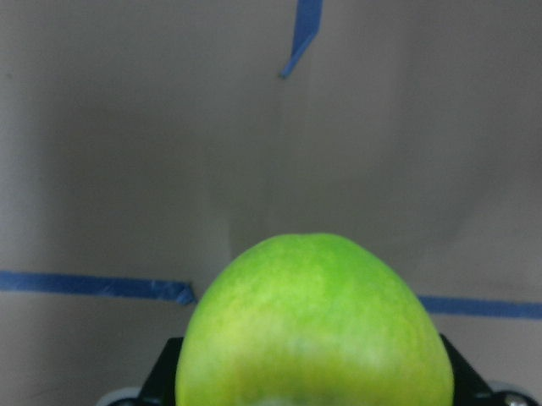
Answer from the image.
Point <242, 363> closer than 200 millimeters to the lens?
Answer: Yes
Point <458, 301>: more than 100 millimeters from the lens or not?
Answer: Yes
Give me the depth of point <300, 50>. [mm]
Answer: 154 millimeters
